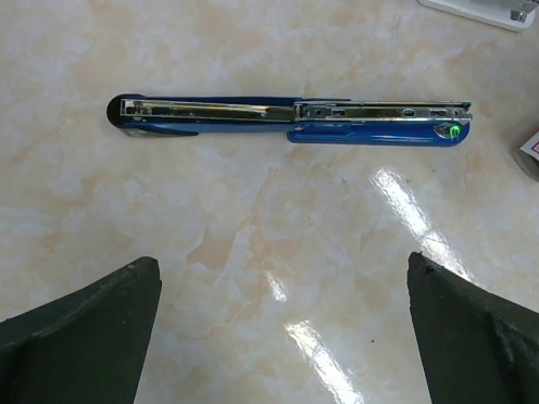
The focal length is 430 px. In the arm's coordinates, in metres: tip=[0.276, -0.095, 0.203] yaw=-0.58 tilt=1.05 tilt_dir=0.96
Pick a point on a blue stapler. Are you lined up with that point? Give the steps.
Blue stapler: pixel (343, 122)
Going straight down, the gripper lands at: (270, 280)
Gap right in the picture ~ 0.055 m
Gap up in the picture ~ 0.121 m
Picture right, in the arm's axes = (cos(yaw), sin(yaw)) = (cos(-0.58), sin(-0.58)) = (0.836, -0.548)
Picture up, in the arm's axes = (-sin(yaw), cos(yaw)) = (0.548, 0.836)
Move = gap right * picture right + gap up * picture up = 0.055 * (0.836, -0.548) + 0.121 * (0.548, 0.836) = (0.112, 0.071) m
Target = tip + move = (0.276, -0.095) + (0.112, 0.071) = (0.388, -0.024) m
Distance to move = sqrt(0.112**2 + 0.071**2) = 0.133 m
Lined up (within 0.02 m)? 0.133 >= 0.02, so no
